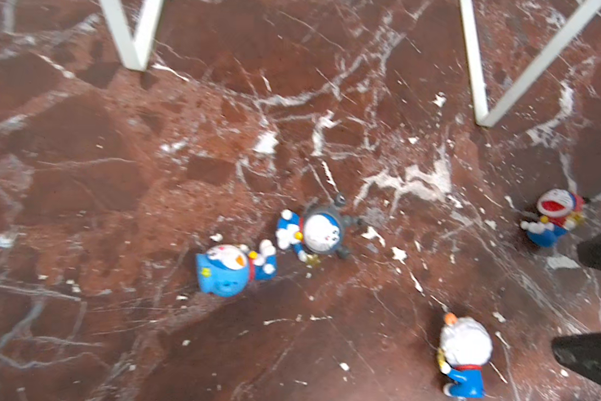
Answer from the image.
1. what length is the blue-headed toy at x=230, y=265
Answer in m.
0.04 m.
